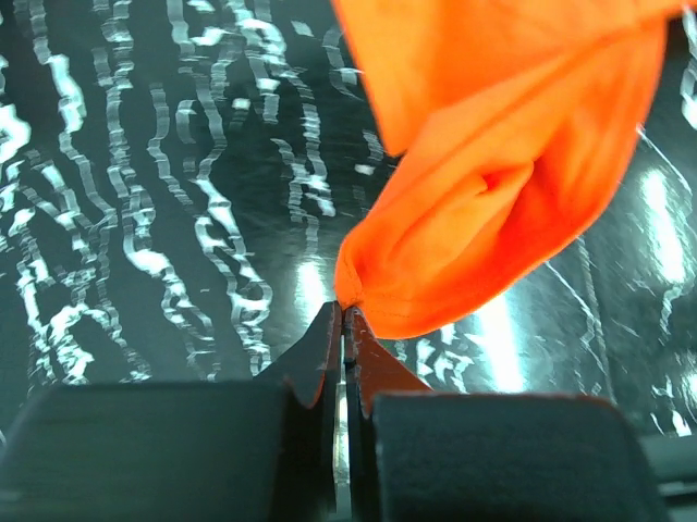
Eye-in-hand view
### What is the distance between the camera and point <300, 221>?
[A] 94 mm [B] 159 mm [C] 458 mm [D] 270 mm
D

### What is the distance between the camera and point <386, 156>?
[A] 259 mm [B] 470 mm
A

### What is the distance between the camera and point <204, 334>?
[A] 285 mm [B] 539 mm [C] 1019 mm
A

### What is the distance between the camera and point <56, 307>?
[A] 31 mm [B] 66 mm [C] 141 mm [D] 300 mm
D

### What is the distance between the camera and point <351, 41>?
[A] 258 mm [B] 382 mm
A

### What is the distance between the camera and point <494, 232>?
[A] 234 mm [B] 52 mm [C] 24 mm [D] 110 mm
A

